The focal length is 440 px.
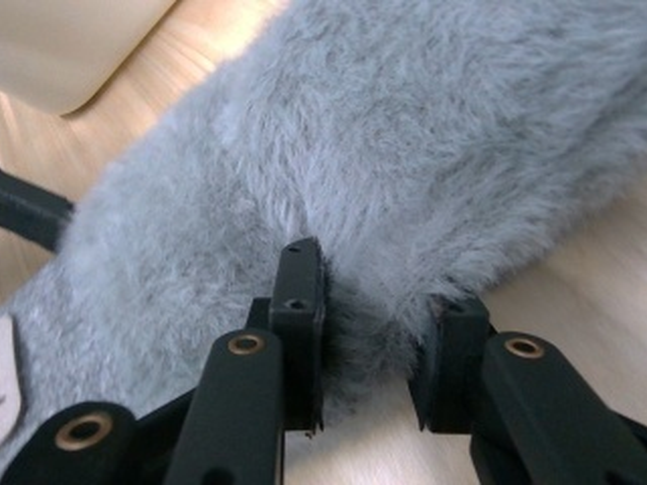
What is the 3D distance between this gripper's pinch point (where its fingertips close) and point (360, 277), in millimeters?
31

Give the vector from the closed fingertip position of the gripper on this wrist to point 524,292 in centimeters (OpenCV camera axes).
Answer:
(4.6, 0.7, 0.4)

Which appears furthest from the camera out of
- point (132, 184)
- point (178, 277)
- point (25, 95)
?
point (25, 95)

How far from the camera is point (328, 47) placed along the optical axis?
90 mm

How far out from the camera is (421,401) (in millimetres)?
79

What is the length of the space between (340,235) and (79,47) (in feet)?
0.69

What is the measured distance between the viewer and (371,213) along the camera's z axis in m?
0.08

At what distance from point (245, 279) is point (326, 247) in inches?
0.80

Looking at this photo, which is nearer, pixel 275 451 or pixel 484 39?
pixel 275 451

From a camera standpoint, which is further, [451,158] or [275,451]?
[451,158]

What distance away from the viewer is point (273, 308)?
69mm

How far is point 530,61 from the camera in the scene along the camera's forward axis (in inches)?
2.67

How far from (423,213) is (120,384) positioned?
76mm

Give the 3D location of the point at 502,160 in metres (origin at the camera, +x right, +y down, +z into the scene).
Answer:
(0.028, -0.013, 0.070)

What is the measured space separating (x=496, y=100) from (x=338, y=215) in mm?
33

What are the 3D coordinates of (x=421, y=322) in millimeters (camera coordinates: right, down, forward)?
(17, 14, 76)

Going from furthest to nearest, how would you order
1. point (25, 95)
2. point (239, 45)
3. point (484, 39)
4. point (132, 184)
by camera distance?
1. point (25, 95)
2. point (239, 45)
3. point (132, 184)
4. point (484, 39)

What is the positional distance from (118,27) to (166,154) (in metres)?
0.15

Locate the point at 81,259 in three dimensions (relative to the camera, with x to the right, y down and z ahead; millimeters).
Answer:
(-65, 5, 117)

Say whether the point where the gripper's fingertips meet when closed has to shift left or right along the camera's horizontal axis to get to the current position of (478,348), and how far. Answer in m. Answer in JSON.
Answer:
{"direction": "right", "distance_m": 0.018}

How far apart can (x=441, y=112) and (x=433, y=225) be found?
0.064 ft

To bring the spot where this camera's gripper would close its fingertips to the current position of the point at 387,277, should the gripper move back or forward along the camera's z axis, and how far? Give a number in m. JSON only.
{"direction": "back", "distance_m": 0.034}

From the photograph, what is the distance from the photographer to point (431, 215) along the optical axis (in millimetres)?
76

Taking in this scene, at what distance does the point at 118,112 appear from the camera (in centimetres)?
23.3

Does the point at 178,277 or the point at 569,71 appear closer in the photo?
the point at 569,71

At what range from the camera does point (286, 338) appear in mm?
69

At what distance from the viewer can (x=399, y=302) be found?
0.254 ft
